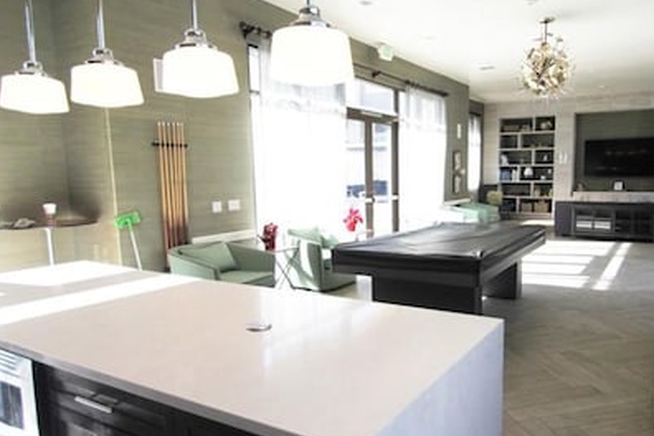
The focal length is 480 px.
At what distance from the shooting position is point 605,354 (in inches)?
132

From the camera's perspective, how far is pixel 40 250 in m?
4.48

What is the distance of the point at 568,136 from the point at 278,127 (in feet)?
26.4

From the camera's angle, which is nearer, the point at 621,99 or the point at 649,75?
the point at 649,75

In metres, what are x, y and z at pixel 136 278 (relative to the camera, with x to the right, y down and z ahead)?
(-1.00, 0.33, 2.78)

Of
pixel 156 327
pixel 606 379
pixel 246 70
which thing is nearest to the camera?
pixel 156 327

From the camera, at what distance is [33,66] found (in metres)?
2.17

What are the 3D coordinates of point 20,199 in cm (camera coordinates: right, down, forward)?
(-240, -15, 430)

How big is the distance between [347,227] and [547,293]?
2.51m

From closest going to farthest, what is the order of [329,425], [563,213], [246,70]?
1. [329,425]
2. [246,70]
3. [563,213]

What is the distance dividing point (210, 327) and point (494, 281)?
12.6ft

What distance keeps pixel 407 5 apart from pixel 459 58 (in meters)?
2.63

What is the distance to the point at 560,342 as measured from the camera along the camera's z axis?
11.9 ft

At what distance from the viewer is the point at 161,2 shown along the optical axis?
4.42 meters

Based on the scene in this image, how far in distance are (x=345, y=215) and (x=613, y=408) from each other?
425cm

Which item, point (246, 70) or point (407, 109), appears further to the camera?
point (407, 109)

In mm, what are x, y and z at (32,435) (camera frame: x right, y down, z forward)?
(-1001, 756, 1841)

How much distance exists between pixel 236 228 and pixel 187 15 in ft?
6.68

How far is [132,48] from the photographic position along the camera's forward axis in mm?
4249

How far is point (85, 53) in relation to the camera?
422 cm

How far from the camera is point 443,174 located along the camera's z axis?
887cm

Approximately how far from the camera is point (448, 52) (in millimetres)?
7097

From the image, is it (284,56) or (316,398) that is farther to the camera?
(284,56)
